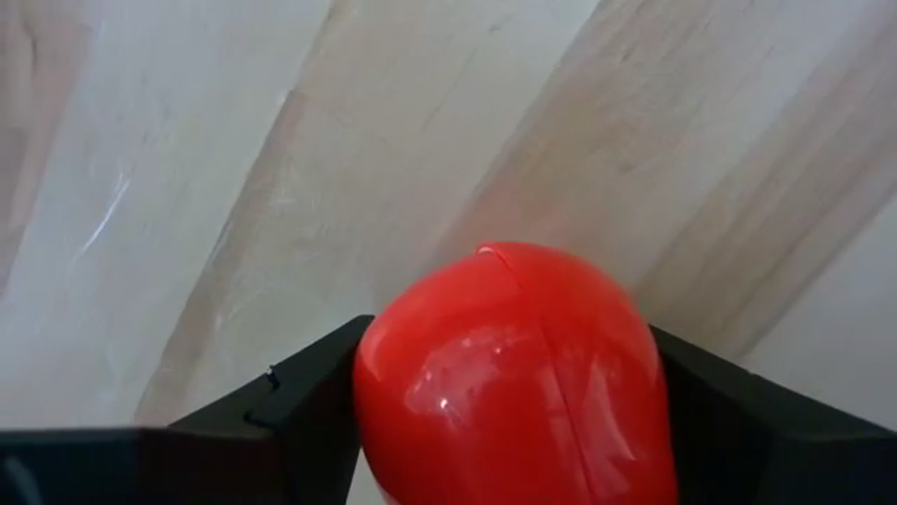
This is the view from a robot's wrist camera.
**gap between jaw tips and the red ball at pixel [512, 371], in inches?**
1.6

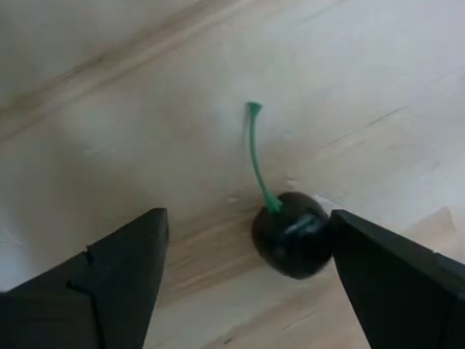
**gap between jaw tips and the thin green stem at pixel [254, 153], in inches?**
0.9

